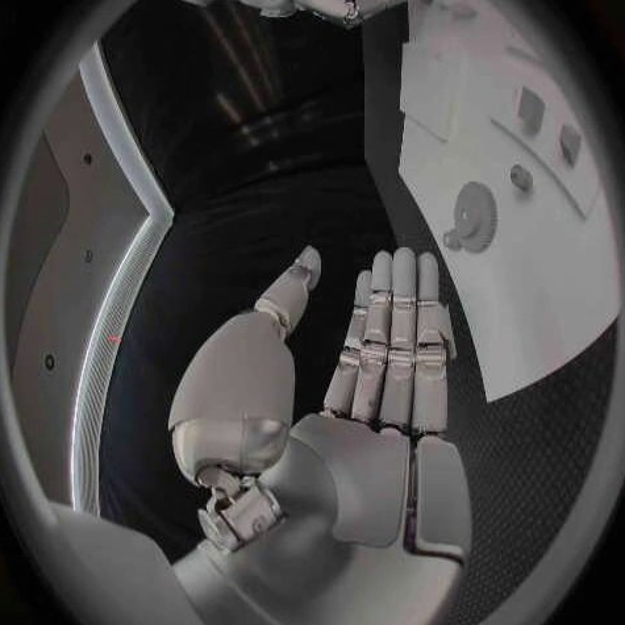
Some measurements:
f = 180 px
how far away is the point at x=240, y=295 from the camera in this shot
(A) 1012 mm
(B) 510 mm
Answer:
(A) 1012 mm
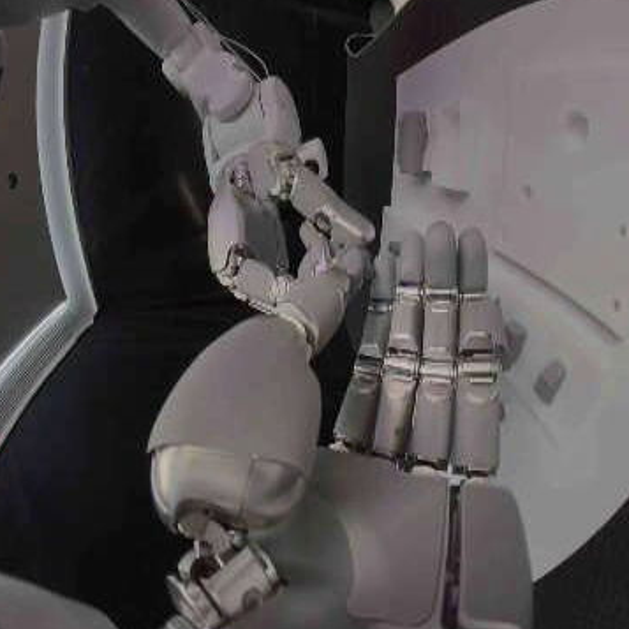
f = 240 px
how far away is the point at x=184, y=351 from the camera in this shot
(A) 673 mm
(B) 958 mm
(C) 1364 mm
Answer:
(C) 1364 mm
